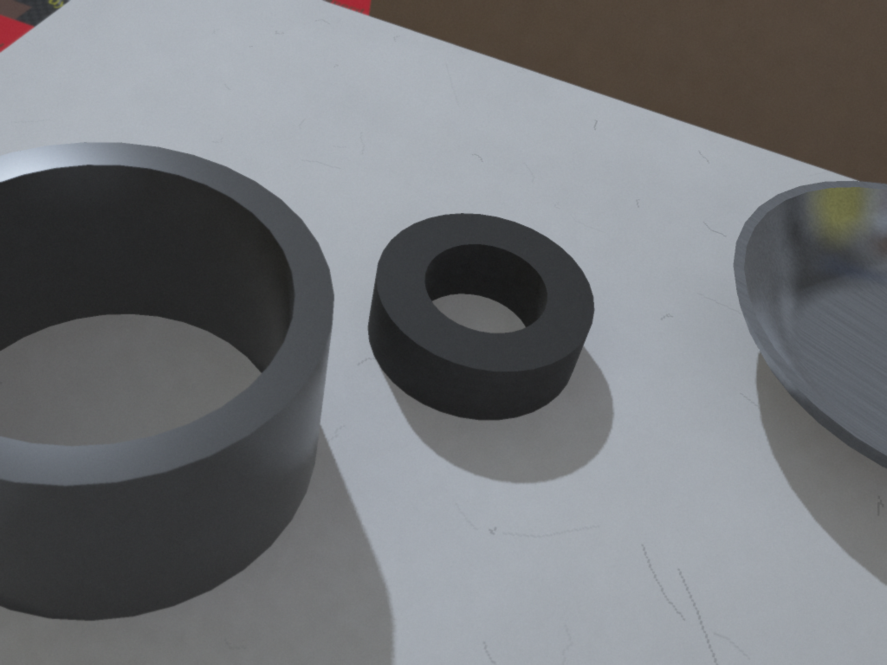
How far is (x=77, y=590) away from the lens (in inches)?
7.53

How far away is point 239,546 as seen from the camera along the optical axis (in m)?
0.20

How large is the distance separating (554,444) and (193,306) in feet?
0.32

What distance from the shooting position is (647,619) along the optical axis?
221 mm

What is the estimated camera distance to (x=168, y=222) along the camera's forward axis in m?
0.23

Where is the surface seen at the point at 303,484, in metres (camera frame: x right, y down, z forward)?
(-0.031, 0.034, 0.222)

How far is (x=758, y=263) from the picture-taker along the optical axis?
0.28 meters

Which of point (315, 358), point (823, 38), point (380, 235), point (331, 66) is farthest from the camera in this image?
point (823, 38)

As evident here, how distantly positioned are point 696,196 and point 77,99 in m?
0.20

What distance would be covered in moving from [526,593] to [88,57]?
8.85 inches

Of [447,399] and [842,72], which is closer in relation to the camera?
[447,399]

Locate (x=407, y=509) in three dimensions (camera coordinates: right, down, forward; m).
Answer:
(-0.008, 0.041, 0.230)

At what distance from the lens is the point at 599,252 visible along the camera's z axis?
0.30 meters

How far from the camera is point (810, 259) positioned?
302mm

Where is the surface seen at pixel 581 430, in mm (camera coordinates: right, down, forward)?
(35, 25, 255)

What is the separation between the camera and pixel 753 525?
24.3cm

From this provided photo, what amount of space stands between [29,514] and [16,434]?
0.06m

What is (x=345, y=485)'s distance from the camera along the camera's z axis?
0.760ft

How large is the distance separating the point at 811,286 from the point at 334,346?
0.14 meters

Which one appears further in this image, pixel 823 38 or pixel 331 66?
pixel 823 38

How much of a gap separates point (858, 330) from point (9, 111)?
0.26 m

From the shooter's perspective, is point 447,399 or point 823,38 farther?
point 823,38

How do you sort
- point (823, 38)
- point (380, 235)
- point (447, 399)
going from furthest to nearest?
point (823, 38) → point (380, 235) → point (447, 399)
